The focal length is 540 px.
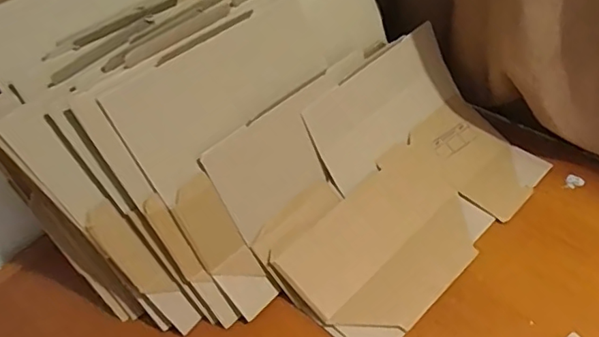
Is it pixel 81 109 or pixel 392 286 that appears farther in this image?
pixel 392 286

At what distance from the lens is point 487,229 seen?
2.320ft

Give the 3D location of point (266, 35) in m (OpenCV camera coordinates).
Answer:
(-0.036, -0.152, 0.627)

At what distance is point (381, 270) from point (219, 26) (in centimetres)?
34.9

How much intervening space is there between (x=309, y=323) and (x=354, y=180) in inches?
7.68

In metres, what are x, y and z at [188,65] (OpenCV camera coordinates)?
(-0.117, -0.111, 0.593)

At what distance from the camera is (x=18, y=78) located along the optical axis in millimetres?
579

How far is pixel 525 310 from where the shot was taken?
625 millimetres

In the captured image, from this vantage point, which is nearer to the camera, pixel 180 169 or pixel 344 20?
pixel 180 169

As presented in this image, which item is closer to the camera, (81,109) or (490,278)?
(81,109)

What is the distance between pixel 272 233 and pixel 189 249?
10.4 cm

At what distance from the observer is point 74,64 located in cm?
56.8

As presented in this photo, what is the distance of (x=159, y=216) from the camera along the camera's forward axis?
1.975 feet

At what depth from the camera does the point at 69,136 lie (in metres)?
0.568

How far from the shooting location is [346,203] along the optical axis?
70.7 cm

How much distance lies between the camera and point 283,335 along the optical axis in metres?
0.642

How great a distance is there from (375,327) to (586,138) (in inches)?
16.22

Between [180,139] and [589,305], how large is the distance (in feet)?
1.676

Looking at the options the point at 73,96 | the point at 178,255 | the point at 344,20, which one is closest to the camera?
the point at 73,96

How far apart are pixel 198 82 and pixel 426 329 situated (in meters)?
0.383

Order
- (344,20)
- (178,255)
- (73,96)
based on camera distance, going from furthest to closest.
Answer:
1. (344,20)
2. (178,255)
3. (73,96)

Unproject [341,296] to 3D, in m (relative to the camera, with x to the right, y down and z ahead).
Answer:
(0.052, 0.155, 0.652)

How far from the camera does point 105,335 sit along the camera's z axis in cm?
66.3
